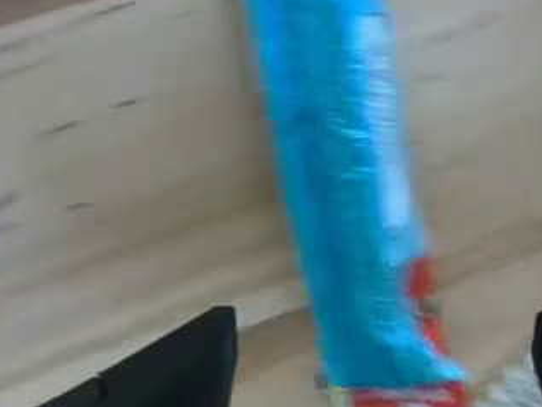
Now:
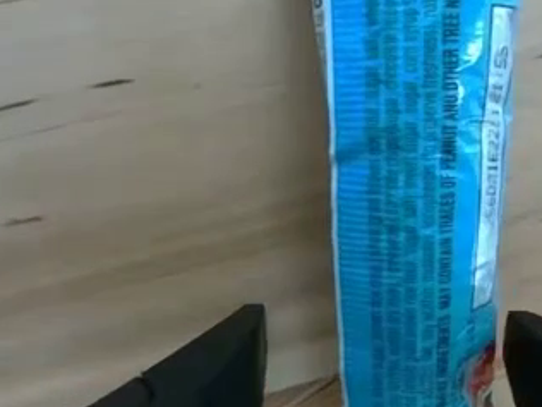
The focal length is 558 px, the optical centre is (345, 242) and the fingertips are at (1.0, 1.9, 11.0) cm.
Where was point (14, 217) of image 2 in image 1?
[69, 204]
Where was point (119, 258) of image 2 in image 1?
[148, 226]
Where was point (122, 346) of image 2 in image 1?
[163, 289]
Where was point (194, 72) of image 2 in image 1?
[180, 89]
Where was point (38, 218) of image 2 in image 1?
[86, 204]
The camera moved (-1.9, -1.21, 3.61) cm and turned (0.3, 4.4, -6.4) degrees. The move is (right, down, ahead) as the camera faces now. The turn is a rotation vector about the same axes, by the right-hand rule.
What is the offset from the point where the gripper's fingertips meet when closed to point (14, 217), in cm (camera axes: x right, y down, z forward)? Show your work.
Match in image 1: (69, 204)
Lens distortion: small
With the camera's turn undone = (69, 204) rotated by (-0.3, -4.4, 6.4) degrees = (20, 171)
Parallax in y = 171 − 217 = -46 px
Pixels from centre = 171 − 242 = -71 px
Depth = (focal length × move down − pixels from centre × move ahead) ÷ parallax = (558 × (-1.21) − (-71) × 3.61) ÷ (-46) = (-675.18 − (-256.31)) ÷ (-46) = -418.87 ÷ (-46) = 9.1 cm
Right of the camera = (x − centre x) × depth ÷ focal length = (14 − 345) × 9.1 ÷ 558 = -5.4 cm
Down from the camera = (y − centre y) × depth ÷ focal length = (217 − 242) × 9.1 ÷ 558 = -0.4 cm
Offset = (right, down, depth) − fingertips = (-5.4, -0.4, 9.1) − (1.0, 1.9, 11.0) = (-6.4, -2.3, -1.9) cm
Would closing now pinch that exact spot? no
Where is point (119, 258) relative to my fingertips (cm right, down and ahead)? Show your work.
Match in image 1: (148, 226)
Lens distortion: small
With the camera's turn undone = (148, 226) rotated by (-0.3, -4.4, 6.4) degrees = (101, 204)
Parallax in y = 204 − 258 = -54 px
Pixels from centre = 204 − 242 = -38 px
Depth = (focal length × move down − pixels from centre × move ahead) ÷ parallax = (558 × (-1.21) − (-38) × 3.61) ÷ (-54) = (-675.18 − (-137.18)) ÷ (-54) = -538 ÷ (-54) = 10.0 cm
Right of the camera = (x − centre x) × depth ÷ focal length = (119 − 345) × 10.0 ÷ 558 = -4.1 cm
Down from the camera = (y − centre y) × depth ÷ focal length = (258 − 242) × 10.0 ÷ 558 = 0.3 cm
Offset = (right, down, depth) − fingertips = (-4.1, 0.3, 10.0) − (1.0, 1.9, 11.0) = (-5.1, -1.6, -1.0) cm
Would closing now pinch that exact spot? no
